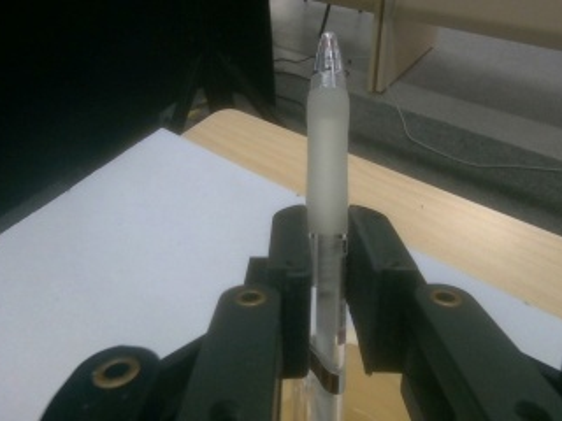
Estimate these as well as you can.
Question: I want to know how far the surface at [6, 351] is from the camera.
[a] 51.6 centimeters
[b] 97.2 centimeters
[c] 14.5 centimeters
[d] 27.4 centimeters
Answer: d

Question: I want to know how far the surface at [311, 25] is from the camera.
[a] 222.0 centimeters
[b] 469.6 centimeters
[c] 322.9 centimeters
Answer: a

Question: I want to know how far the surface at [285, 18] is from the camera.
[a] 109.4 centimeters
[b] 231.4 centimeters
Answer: b

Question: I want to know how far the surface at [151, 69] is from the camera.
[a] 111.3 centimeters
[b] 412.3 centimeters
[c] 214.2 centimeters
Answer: a

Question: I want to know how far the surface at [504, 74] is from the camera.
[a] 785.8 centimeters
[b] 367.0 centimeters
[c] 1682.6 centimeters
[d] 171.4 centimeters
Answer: d

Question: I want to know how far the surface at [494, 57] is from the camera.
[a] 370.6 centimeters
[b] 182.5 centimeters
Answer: b

